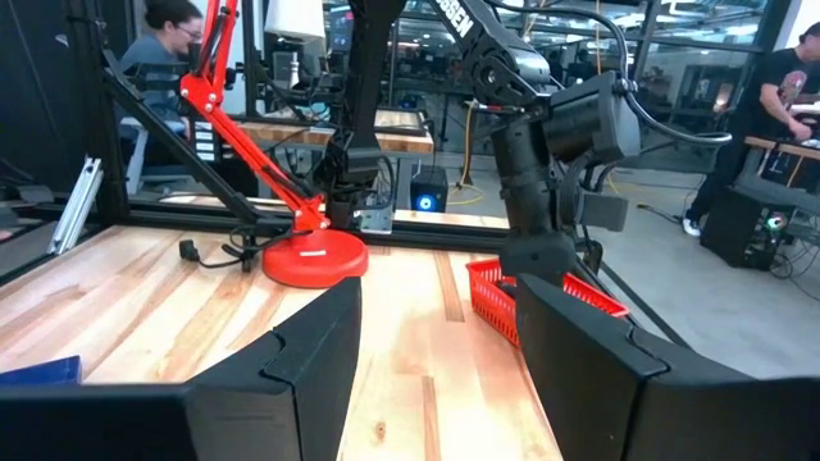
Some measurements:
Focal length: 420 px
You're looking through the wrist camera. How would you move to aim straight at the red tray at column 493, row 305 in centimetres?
8.5 centimetres right, 19.0 centimetres down
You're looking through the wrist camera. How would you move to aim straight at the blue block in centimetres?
29.6 centimetres left, 17.6 centimetres down
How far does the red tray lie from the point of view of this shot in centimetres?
46.8 centimetres
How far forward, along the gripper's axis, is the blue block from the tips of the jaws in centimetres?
18.0 centimetres
